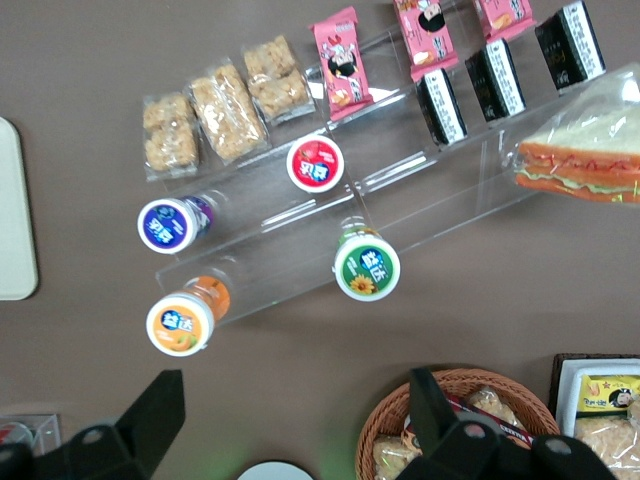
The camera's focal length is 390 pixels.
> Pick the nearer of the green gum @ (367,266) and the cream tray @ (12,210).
the green gum
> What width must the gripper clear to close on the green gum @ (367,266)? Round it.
6 centimeters
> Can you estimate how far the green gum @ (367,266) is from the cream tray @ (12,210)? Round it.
54 centimeters
